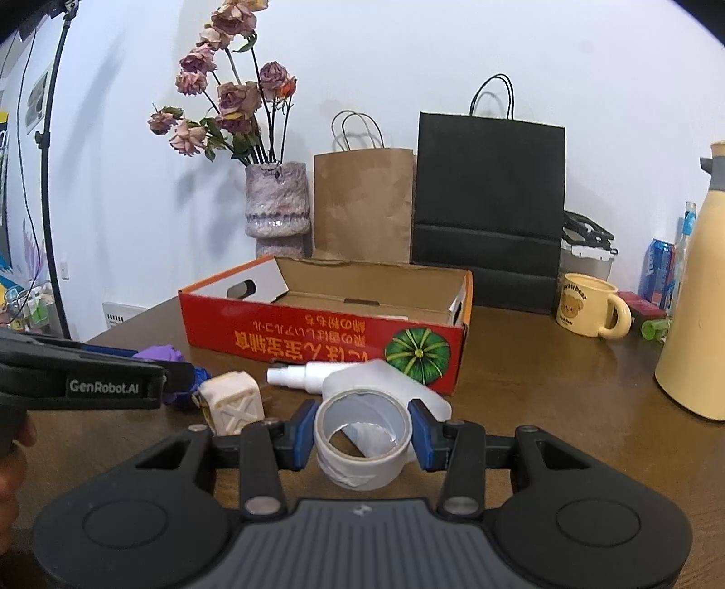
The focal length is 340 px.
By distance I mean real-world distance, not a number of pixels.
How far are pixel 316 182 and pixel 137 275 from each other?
74.4cm

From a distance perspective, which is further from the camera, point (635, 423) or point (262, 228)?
point (262, 228)

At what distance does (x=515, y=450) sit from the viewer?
0.281ft

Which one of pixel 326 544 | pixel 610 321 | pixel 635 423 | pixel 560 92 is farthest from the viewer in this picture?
pixel 560 92

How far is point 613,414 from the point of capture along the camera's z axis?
0.854 feet

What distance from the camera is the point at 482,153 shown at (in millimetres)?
475

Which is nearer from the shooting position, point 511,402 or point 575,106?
point 511,402

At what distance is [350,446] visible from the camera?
244mm

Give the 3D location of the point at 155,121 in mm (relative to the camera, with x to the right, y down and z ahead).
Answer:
(-456, -448, 526)

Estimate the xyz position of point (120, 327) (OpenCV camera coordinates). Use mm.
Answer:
(-397, 1, 444)

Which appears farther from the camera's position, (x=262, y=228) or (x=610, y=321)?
(x=262, y=228)

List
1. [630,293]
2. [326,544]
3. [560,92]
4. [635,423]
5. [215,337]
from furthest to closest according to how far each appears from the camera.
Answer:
[630,293]
[560,92]
[215,337]
[635,423]
[326,544]

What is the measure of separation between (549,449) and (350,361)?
255mm

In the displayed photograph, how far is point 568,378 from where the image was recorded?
33.0 centimetres

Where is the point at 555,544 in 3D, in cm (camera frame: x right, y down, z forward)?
(3.1, 3.6, 4.0)

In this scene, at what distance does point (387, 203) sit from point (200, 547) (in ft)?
2.01

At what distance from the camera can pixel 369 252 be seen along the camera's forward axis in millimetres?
621

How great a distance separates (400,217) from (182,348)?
0.43 metres

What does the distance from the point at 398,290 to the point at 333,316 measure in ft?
0.76

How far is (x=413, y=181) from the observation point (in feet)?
1.90

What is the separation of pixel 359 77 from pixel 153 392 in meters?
0.71

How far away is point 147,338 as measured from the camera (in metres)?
0.41

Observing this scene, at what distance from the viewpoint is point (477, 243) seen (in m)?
0.53
